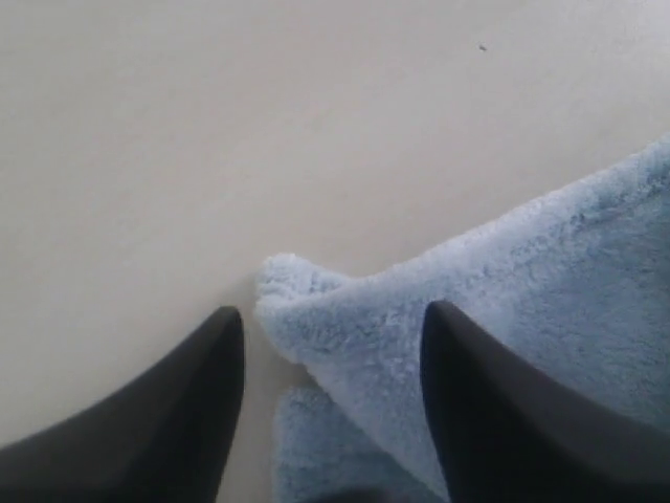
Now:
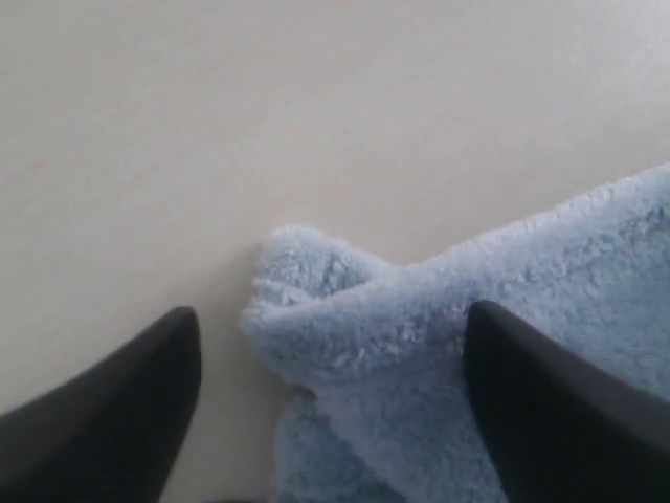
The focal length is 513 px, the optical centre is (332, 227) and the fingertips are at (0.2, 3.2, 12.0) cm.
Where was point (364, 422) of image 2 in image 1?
[352, 391]
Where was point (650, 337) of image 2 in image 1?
[573, 320]
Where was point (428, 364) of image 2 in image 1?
[405, 344]
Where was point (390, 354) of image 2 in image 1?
[373, 337]
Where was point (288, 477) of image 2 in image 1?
[285, 451]
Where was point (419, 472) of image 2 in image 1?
[398, 431]
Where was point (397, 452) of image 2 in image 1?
[378, 414]
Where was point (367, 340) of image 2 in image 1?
[354, 327]
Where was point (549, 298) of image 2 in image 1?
[500, 291]
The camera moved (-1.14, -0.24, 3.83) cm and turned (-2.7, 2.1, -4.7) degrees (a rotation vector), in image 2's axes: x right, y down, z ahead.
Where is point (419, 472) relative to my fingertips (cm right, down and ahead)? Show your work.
In image 1: (398, 431)
Lens distortion: small
Corrected for the turn = (398, 431) rotated by (2.7, -2.1, 4.7) degrees = (362, 407)
Shift in y = 407 - 472 = -65 px
Pixels from centre = 407 - 227 = 180 px
Depth = (focal length * move down - pixels from centre * move ahead) / shift = (513 * (-0.24) - 180 * 3.83) / (-65) = (-123.12 - 689.4) / (-65) = -812.52 / (-65) = 12.5 cm
Right of the camera = (x - centre x) * depth / focal length = (419 - 332) * 12.5 / 513 = 2.1 cm
Down from the camera = (y - centre y) * depth / focal length = (472 - 227) * 12.5 / 513 = 6.0 cm
From the fingertips = (right, down, depth) - fingertips = (2.1, 6.0, 12.5) - (0.2, 3.2, 12.0) = (1.9, 2.8, 0.5) cm
Would closing now pinch that exact spot? no
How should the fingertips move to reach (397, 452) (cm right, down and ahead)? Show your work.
In image 1: (378, 414)
Lens distortion: small
Corrected for the turn = (378, 414) rotated by (2.7, -2.1, 4.7) degrees = (344, 389)
Shift in y = 389 - 452 = -63 px
Pixels from centre = 389 - 227 = 162 px
Depth = (focal length * move down - pixels from centre * move ahead) / shift = (513 * (-0.24) - 162 * 3.83) / (-63) = (-123.12 - 620.46) / (-63) = -743.58 / (-63) = 11.8 cm
Right of the camera = (x - centre x) * depth / focal length = (397 - 332) * 11.8 / 513 = 1.5 cm
Down from the camera = (y - centre y) * depth / focal length = (452 - 227) * 11.8 / 513 = 5.2 cm
From the fingertips = (right, down, depth) - fingertips = (1.5, 5.2, 11.8) - (0.2, 3.2, 12.0) = (1.3, 2.0, -0.2) cm
Would closing now pinch that exact spot? maybe
